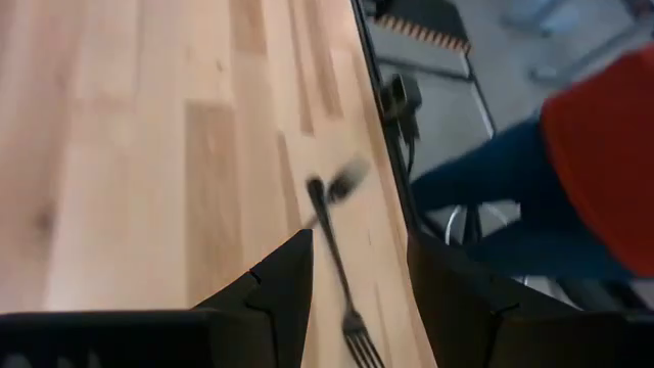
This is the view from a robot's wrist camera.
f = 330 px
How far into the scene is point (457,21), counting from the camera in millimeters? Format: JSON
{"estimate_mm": 2354}
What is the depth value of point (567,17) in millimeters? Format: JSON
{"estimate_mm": 2959}
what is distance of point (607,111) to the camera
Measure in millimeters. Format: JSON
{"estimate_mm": 558}
